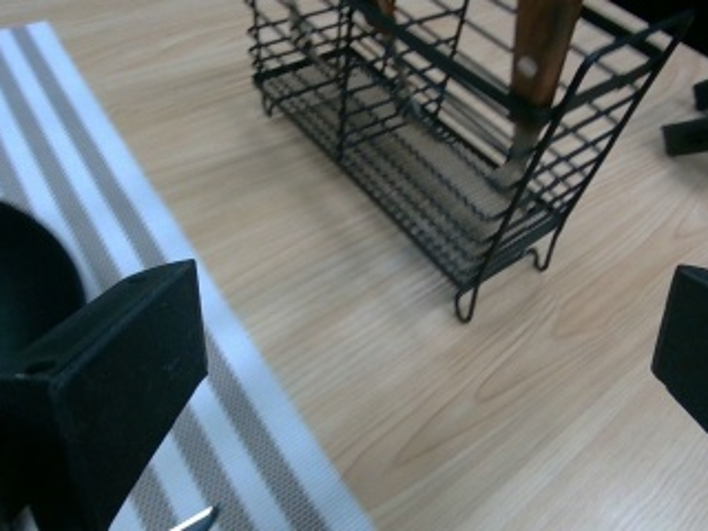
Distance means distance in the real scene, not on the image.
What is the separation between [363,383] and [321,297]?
2.05 inches

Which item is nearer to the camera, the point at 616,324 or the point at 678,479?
the point at 678,479

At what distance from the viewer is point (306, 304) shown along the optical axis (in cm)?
25.1

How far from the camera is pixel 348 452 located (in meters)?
0.208

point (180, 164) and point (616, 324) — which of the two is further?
point (180, 164)

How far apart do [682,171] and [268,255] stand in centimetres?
30.2

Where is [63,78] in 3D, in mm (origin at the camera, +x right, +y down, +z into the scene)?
(-201, -130, 345)

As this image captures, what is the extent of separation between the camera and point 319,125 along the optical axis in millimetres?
336

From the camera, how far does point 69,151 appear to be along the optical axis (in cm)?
30.4

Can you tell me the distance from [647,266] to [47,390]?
0.310 m

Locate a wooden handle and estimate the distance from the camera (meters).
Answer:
(540, 43), 0.121 meters

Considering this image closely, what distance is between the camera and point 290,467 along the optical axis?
203 mm

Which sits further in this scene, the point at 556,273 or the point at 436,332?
the point at 556,273

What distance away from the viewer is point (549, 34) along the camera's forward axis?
0.118 m

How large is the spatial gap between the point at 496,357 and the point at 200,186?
0.197 m

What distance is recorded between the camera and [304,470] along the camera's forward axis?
0.666 feet

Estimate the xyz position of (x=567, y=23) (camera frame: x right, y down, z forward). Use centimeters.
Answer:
(5.3, -6.0, 11.5)

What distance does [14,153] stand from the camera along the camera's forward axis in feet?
0.982

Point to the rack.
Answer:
(436, 167)
